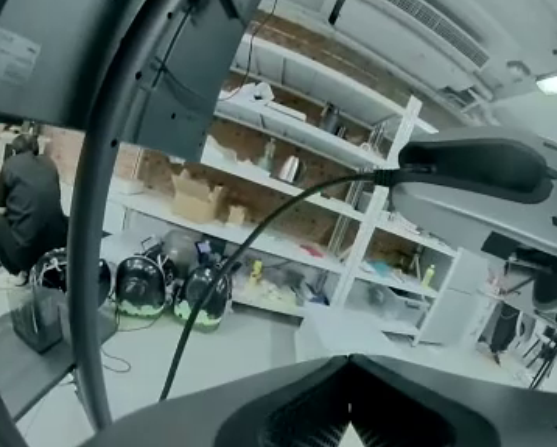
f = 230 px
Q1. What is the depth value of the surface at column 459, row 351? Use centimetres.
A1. Around 183.6 cm.

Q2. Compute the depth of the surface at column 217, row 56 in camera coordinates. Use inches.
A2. Somewhere near 22.7 in.

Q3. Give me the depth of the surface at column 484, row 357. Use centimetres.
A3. It's roughly 175.5 cm from the lens.

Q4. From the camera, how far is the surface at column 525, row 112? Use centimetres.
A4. Close to 156.9 cm.

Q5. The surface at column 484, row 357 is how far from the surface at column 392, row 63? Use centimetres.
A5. Roughly 342.7 cm.

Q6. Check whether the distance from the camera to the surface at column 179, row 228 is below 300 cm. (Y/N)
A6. Y.

